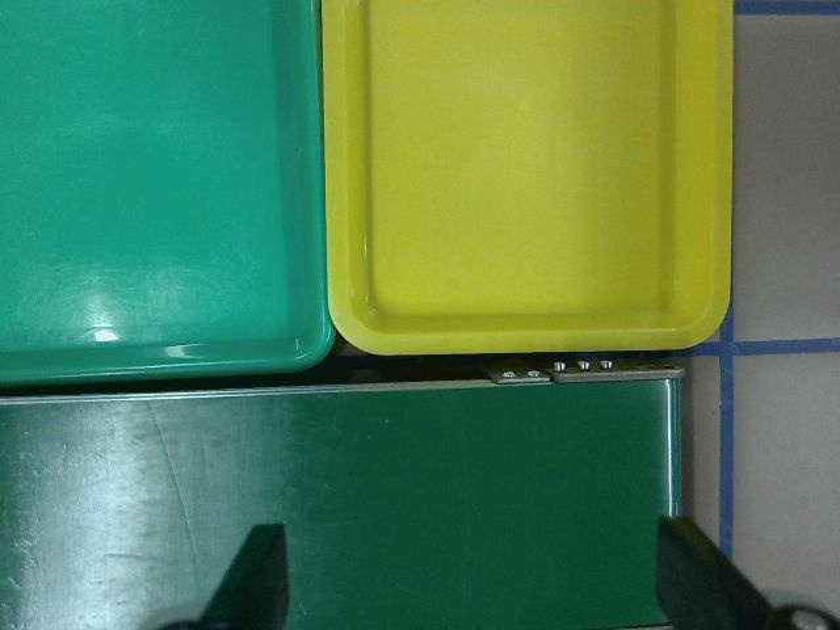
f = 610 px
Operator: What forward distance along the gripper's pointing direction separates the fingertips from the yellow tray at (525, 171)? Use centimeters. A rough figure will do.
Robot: 28 cm
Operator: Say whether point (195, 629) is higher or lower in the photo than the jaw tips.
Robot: lower
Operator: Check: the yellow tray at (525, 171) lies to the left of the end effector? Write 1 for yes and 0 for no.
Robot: 0
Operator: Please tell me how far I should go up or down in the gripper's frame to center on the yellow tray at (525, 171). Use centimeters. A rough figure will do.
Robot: 13 cm up
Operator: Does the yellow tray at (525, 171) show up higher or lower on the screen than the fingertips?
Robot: higher
